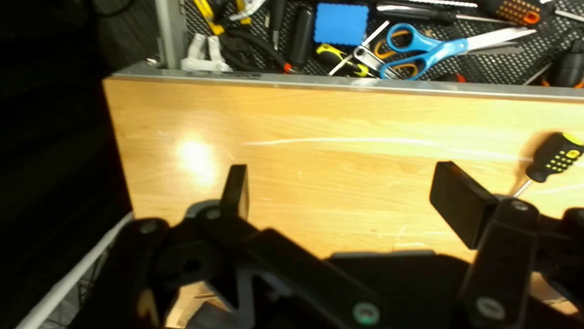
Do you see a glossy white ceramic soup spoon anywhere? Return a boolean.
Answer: False
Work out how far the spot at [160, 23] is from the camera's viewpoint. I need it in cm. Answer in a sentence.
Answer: Along the camera's viewing axis, the spot at [160, 23] is 41.3 cm out.
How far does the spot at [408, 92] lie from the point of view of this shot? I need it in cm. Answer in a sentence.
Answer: The image puts the spot at [408, 92] at a depth of 37.5 cm.
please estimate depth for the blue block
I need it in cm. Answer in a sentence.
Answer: Along the camera's viewing axis, the blue block is 41.4 cm out.
